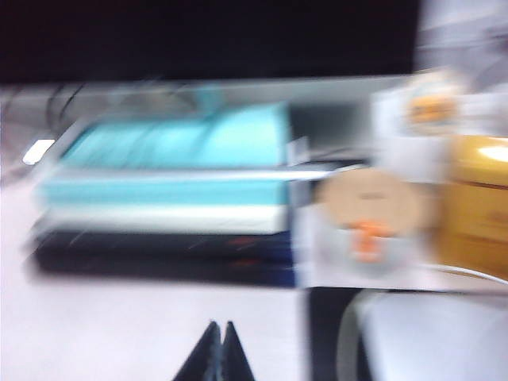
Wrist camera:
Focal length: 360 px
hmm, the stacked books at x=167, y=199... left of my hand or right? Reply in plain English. Left for the stacked books at x=167, y=199.
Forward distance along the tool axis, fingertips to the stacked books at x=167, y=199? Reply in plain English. 247 mm or so.
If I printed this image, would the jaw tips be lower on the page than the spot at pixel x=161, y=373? No.
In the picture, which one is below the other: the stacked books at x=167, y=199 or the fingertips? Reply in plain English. In the picture, the fingertips are below the stacked books at x=167, y=199.
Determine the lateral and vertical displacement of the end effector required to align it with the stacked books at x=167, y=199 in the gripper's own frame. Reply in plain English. Move 90 mm to the left and 122 mm down.
